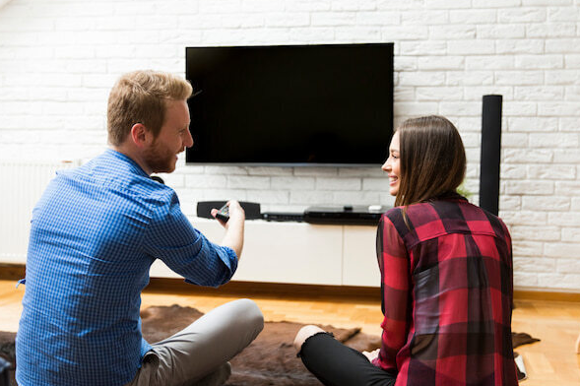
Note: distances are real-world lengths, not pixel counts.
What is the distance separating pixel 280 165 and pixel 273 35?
0.78 m

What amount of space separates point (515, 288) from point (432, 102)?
118cm

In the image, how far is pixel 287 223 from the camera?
10.7 feet

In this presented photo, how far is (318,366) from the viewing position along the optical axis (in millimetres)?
1566

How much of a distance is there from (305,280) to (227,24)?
5.26 feet

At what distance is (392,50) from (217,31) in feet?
3.51

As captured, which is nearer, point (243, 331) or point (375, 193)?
point (243, 331)

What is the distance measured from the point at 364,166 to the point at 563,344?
53.9 inches

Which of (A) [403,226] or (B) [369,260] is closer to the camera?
(A) [403,226]

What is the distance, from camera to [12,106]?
3760 mm

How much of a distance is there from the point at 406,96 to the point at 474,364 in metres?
2.36

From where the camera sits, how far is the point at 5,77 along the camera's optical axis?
148 inches

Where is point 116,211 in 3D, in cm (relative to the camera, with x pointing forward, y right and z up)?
(125, -37, -4)

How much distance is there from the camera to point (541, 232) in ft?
10.8

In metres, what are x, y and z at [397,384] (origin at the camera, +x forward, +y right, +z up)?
(1.29, 0.24, -0.43)

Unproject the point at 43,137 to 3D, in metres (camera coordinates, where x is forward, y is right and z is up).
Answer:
(3.73, -1.58, 0.36)

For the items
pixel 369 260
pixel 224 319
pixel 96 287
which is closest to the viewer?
pixel 96 287

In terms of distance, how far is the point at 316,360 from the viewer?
158cm

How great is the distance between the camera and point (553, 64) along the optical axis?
3.26 m

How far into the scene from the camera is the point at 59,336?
129 centimetres

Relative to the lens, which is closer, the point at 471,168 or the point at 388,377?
the point at 388,377

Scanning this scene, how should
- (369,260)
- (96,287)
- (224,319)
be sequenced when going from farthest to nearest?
(369,260)
(224,319)
(96,287)

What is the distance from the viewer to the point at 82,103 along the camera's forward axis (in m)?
3.69
